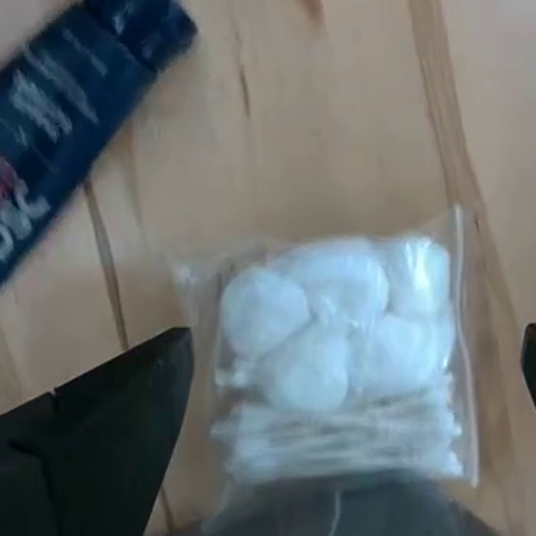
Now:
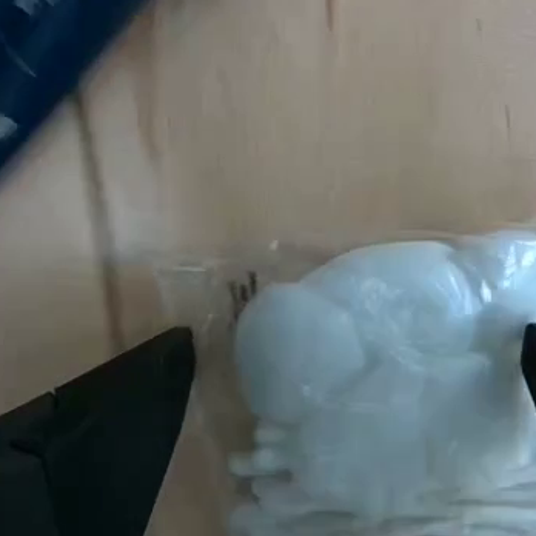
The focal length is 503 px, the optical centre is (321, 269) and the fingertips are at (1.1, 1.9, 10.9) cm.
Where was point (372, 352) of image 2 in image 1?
[315, 312]
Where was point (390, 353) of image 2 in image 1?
[328, 312]
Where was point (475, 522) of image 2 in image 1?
[387, 418]
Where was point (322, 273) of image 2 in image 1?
[282, 261]
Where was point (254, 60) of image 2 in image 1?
[201, 146]
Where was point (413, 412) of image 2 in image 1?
[343, 349]
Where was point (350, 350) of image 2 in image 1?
[301, 310]
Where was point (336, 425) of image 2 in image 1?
[290, 357]
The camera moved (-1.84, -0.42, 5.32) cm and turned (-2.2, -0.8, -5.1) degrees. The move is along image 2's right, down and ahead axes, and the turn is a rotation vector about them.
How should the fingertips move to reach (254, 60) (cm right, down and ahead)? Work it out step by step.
In image 1: (201, 146)
Lens distortion: small
Corrected for the turn = (201, 146) rotated by (2.2, 0.8, 5.1) degrees = (220, 116)
Parallax in y = 116 - 60 = 56 px
Pixels from centre = 116 - 269 = -153 px
Depth = (focal length * move down - pixels from centre * move ahead) / parallax = (503 * (-0.42) - (-153) * 5.32) / 56 = (-211.26 - (-813.96)) / 56 = 602.7 / 56 = 10.8 cm
Right of the camera = (x - centre x) * depth / focal length = (254 - 321) * 10.8 / 503 = -1.4 cm
Down from the camera = (y - centre y) * depth / focal length = (60 - 269) * 10.8 / 503 = -4.5 cm
Offset = (right, down, depth) - fingertips = (-1.4, -4.5, 10.8) - (1.1, 1.9, 10.9) = (-2.5, -6.4, -0.1) cm
Between the fingers? no
